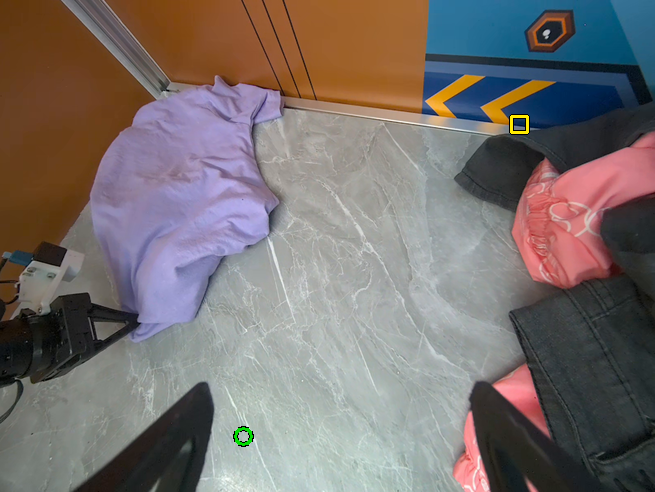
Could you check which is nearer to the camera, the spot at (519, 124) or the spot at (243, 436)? spot at (243, 436)
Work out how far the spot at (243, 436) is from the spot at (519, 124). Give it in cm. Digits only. 54.9
